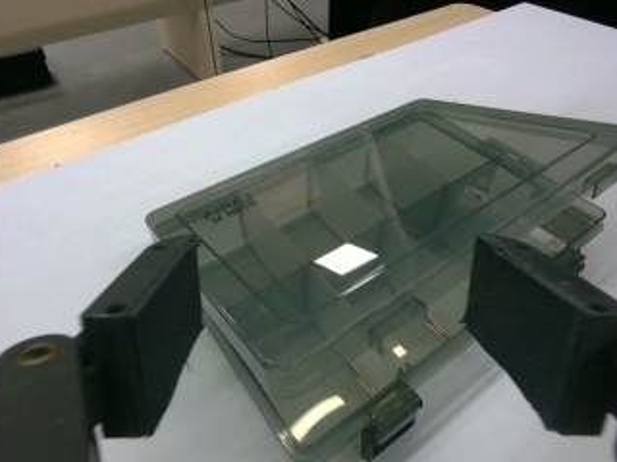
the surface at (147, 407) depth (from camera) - 7.0 centimeters.
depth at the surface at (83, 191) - 39.5 centimeters.
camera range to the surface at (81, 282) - 30.8 centimeters.
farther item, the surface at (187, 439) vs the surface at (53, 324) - The surface at (53, 324).
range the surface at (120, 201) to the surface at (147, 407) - 33.4 centimeters.
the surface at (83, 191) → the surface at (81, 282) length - 12.4 centimeters.
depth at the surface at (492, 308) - 9.1 centimeters.
